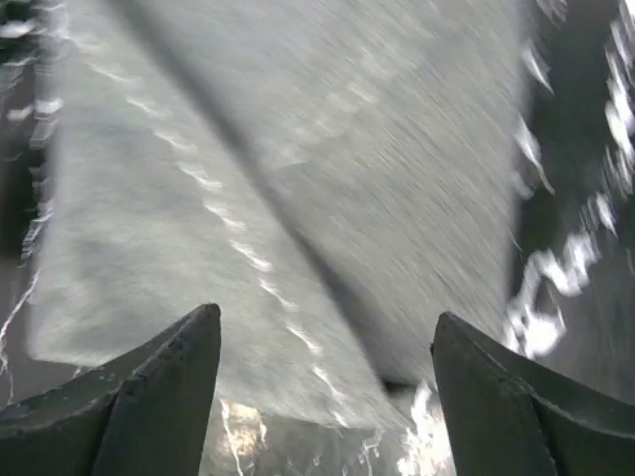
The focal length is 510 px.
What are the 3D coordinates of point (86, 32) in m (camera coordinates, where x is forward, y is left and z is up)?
(0.283, 0.127, 0.113)

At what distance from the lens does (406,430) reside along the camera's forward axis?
0.796 ft

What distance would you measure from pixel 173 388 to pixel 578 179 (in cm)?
19.5

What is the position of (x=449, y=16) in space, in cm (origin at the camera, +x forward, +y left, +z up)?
(23.6, -6.1, 10.2)

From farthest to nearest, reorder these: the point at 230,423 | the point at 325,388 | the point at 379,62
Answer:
the point at 230,423, the point at 379,62, the point at 325,388

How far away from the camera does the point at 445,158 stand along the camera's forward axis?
237 mm

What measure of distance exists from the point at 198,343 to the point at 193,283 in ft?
0.422

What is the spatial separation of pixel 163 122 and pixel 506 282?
18.2 centimetres

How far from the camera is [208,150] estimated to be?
24.8 centimetres

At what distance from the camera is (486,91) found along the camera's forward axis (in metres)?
0.231

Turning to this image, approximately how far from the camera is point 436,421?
0.239m

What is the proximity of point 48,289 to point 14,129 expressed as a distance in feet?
0.364

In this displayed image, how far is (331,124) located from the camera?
0.250m

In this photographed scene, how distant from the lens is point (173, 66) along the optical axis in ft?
0.888

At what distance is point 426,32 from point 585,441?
0.709 ft

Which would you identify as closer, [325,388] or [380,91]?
[325,388]

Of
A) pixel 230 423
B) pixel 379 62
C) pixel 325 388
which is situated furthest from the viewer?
pixel 230 423

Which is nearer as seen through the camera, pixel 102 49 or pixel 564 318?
pixel 564 318

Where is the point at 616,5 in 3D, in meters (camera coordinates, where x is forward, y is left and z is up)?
(0.218, -0.129, 0.100)

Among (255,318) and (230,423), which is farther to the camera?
(230,423)

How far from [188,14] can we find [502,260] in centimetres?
20.2

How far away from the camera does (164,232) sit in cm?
25.2

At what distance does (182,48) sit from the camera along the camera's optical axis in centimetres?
27.0
